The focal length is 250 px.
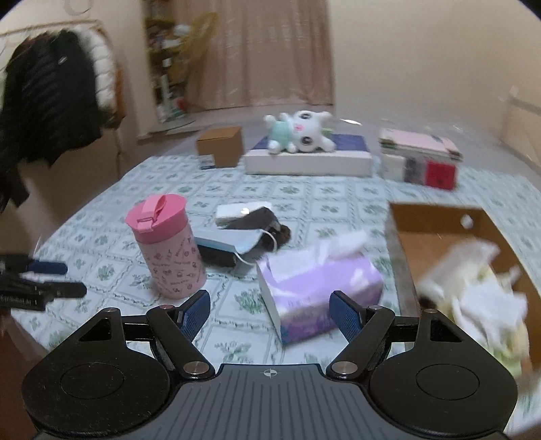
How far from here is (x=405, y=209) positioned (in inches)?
16.01

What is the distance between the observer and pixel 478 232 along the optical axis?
1.240ft

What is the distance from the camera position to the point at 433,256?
0.373 m

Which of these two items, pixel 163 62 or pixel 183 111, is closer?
pixel 163 62

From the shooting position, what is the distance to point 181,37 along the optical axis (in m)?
1.418

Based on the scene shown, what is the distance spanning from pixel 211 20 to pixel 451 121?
178.1 cm

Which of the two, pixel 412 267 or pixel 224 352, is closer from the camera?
pixel 224 352

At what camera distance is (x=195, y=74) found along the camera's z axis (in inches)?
79.74

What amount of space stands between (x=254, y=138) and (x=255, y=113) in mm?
872

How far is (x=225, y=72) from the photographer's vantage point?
1.992 m

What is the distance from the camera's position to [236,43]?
1.805 m

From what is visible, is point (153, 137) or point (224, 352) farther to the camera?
point (153, 137)

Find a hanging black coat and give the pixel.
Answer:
(51, 105)

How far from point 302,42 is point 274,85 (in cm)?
48.6

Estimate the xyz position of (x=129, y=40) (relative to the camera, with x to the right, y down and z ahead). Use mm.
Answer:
(-1078, -1491, 1295)

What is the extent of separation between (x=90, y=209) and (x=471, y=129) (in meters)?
2.022

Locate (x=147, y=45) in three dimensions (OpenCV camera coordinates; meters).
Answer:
(-1.067, -1.664, 1.575)

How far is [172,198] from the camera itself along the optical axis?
346 millimetres
